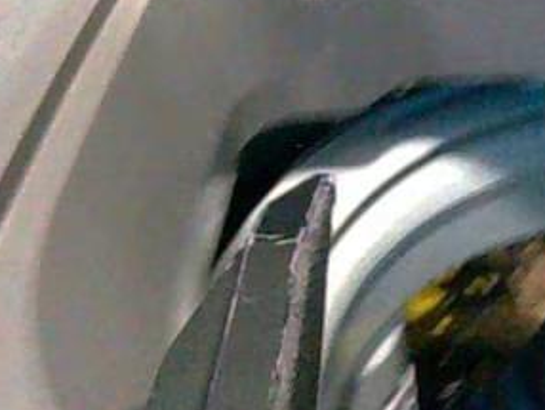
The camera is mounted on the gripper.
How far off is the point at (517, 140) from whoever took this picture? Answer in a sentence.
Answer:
The distance from the camera to the point at (517, 140) is 405 mm.
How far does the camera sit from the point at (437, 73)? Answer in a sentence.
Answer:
The distance between the camera and the point at (437, 73) comes out to 339 mm.
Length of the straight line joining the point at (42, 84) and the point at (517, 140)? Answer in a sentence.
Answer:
Between the point at (42, 84) and the point at (517, 140), the distance is 261 mm.
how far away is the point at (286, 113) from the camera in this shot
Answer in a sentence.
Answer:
The z-distance from the camera to the point at (286, 113) is 338 mm.
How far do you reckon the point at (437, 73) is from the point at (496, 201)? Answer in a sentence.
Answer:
The distance from the point at (437, 73) to the point at (496, 201) is 114 mm.
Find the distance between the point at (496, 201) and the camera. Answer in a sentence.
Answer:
From where the picture was taken, the point at (496, 201) is about 424 mm away.
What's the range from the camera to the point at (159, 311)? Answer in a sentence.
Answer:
The range from the camera to the point at (159, 311) is 245 mm.
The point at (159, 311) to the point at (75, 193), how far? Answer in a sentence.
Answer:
The straight-line distance between the point at (159, 311) and the point at (75, 193) is 51 mm.
